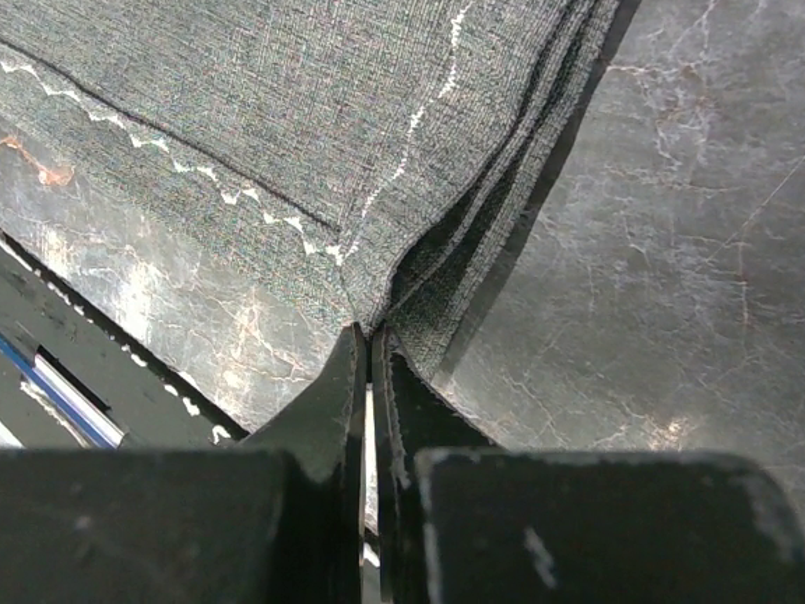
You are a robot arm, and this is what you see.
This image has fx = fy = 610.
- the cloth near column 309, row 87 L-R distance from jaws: left 0.7 inches
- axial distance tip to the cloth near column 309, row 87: 2.4 inches
